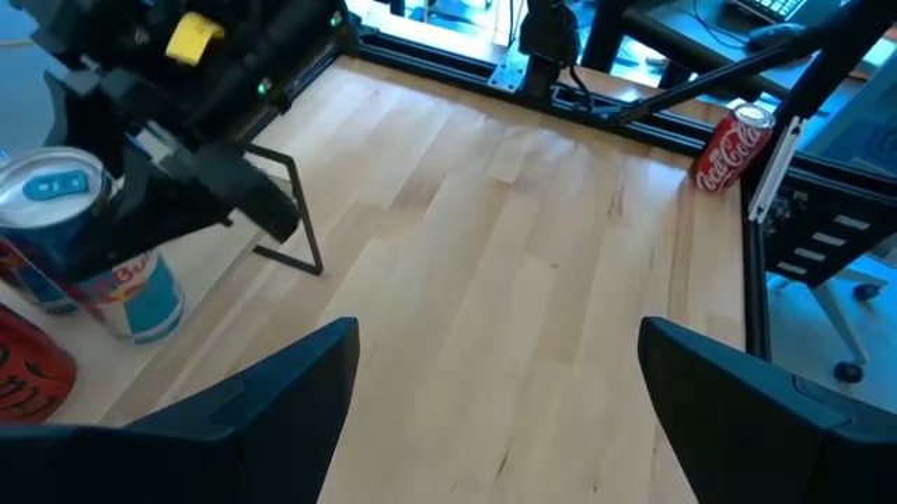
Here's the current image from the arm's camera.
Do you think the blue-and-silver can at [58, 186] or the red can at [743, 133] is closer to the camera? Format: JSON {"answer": "blue-and-silver can"}
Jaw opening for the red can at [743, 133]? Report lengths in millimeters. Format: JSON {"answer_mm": 61}
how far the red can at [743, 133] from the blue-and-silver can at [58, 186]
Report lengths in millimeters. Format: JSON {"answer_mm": 707}
